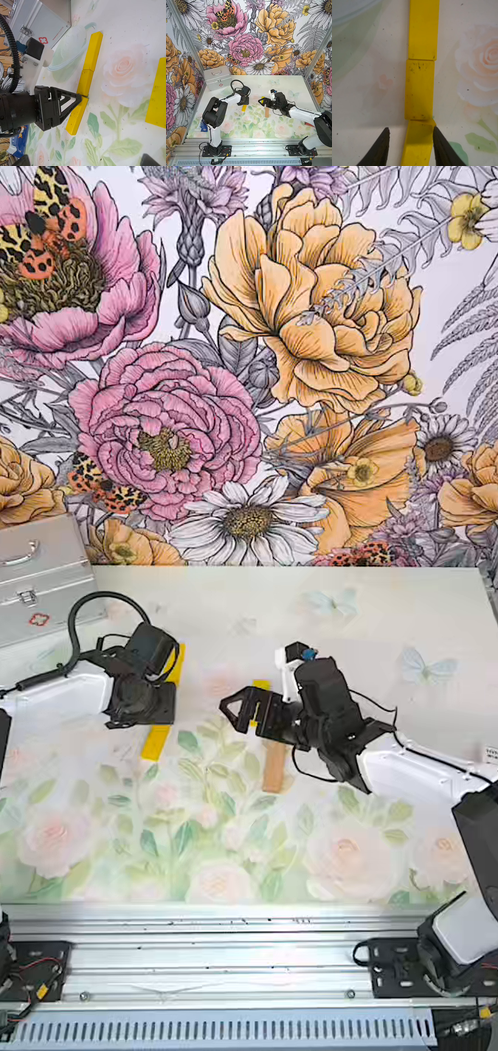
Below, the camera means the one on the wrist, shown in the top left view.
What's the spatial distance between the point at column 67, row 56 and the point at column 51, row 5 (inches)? 6.4
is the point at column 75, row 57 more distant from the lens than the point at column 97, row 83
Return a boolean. true
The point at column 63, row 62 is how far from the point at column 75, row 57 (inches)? 2.8
